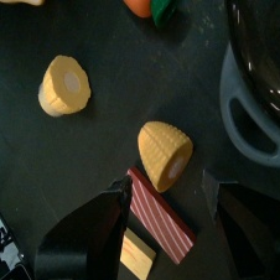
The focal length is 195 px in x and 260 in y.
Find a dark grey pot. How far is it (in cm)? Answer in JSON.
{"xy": [278, 87], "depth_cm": 8.6}
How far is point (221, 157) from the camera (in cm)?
15.6
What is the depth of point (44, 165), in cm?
24.9
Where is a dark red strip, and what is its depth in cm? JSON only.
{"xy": [164, 216], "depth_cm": 17.4}
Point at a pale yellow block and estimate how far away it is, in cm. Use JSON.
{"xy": [138, 255], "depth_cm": 19.4}
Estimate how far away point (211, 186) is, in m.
0.128
